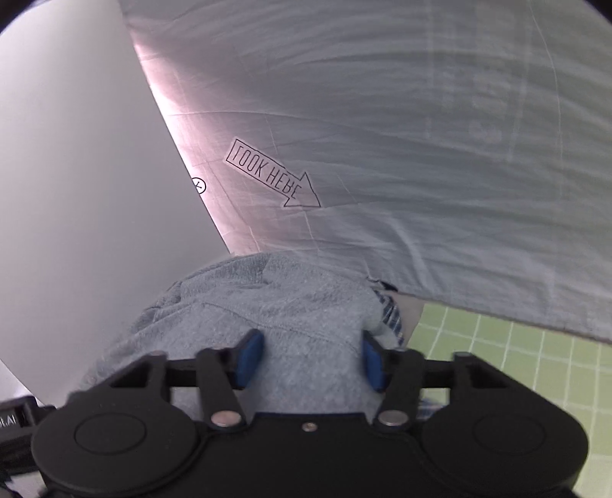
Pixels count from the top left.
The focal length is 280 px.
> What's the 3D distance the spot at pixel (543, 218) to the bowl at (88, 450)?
I'd need a view that shows the bowl, and this one doesn't.
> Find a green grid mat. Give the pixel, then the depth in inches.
(516, 363), 8.3 inches
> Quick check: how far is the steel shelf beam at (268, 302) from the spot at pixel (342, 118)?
No steel shelf beam in view, so I can't say.
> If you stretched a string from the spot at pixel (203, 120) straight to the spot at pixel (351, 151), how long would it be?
~8.3 inches
